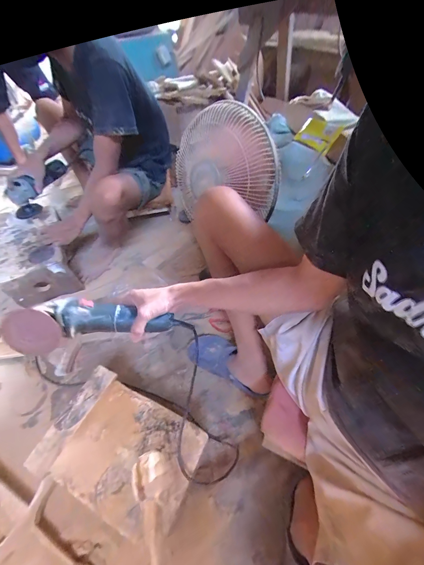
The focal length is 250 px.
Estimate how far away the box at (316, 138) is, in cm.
82.9
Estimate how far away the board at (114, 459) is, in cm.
53.2
